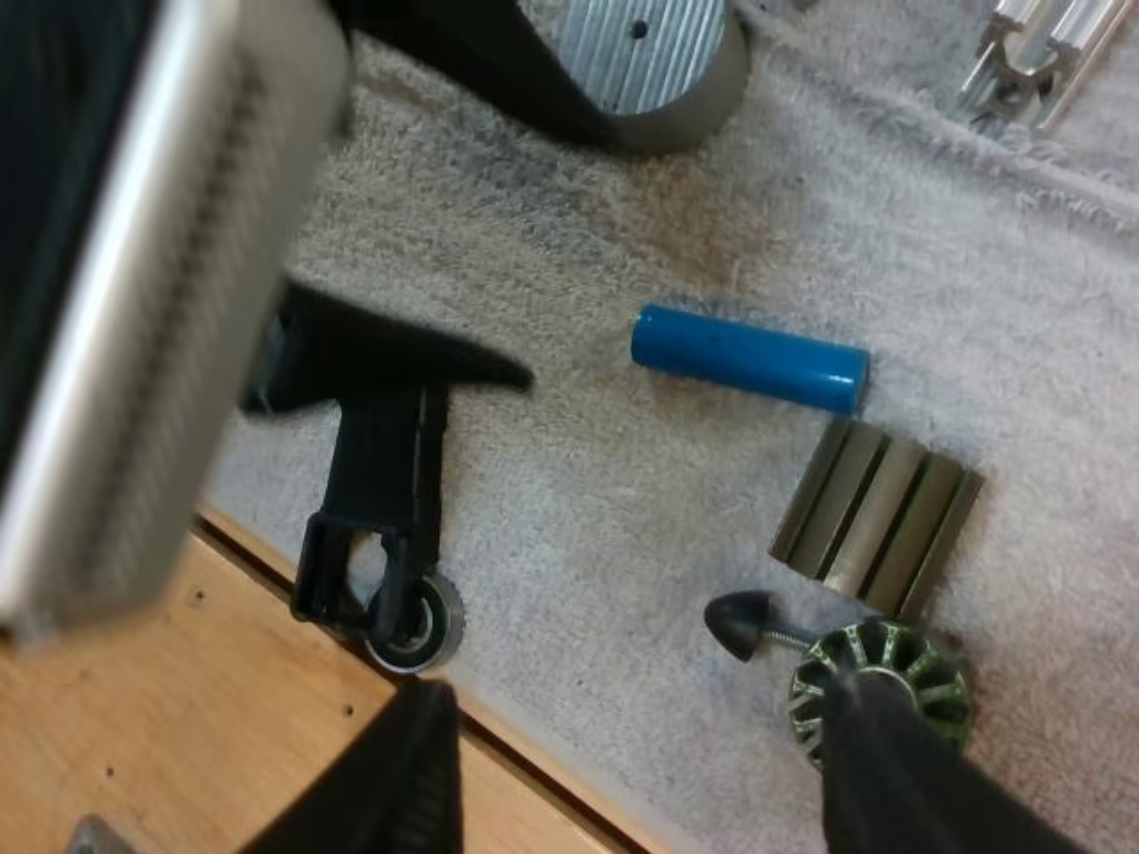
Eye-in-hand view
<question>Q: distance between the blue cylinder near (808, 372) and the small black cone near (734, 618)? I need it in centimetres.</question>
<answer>6.9</answer>
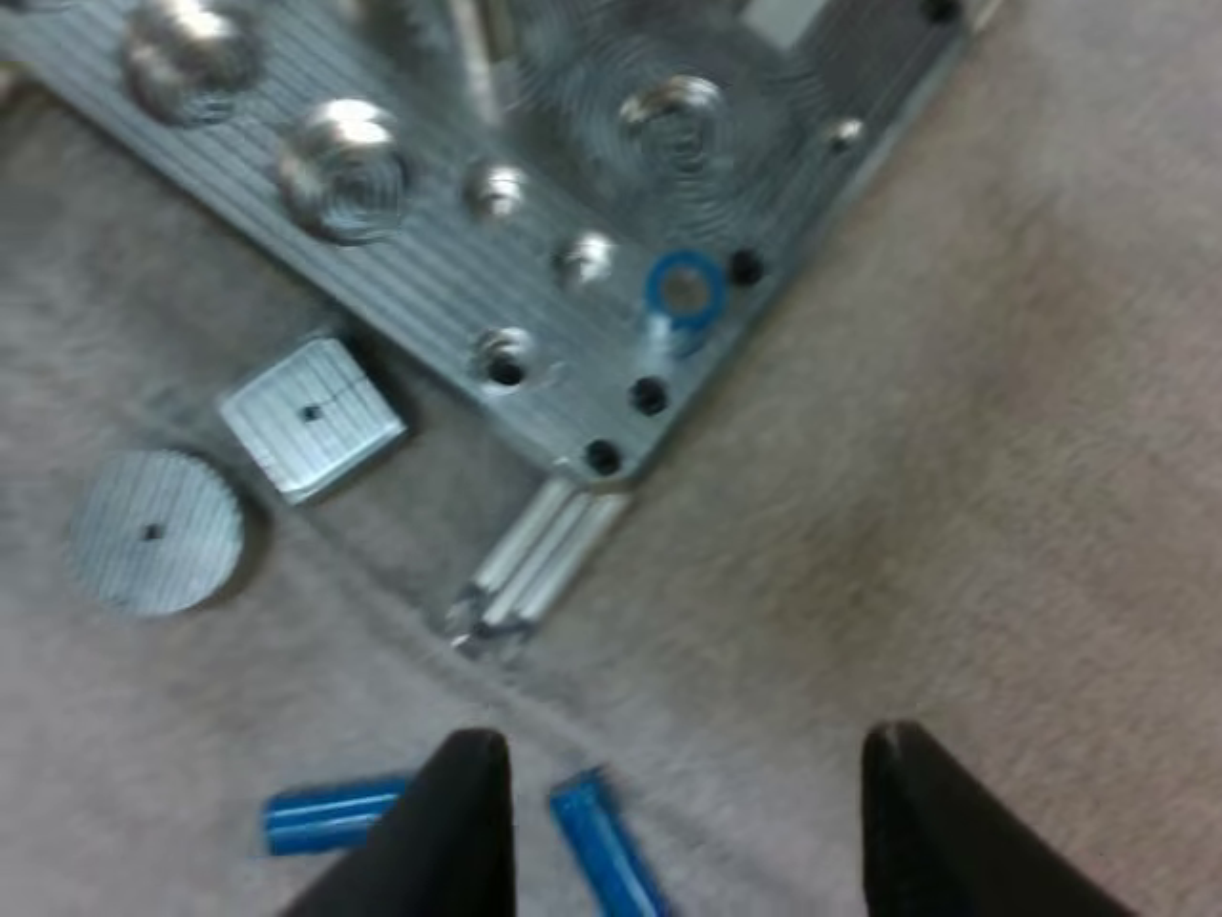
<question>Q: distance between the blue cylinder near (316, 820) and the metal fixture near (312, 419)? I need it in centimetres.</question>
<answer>12.2</answer>
